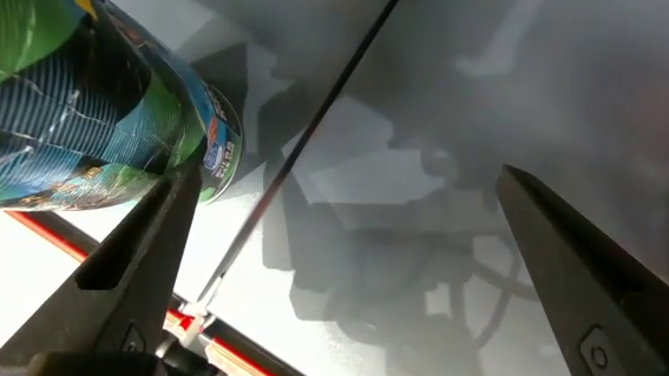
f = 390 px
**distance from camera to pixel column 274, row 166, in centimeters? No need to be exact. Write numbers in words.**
Nineteen centimetres

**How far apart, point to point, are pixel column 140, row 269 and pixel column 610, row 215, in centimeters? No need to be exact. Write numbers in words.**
Twenty-one centimetres

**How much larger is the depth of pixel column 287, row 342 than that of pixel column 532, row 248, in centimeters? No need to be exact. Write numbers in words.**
Eight centimetres

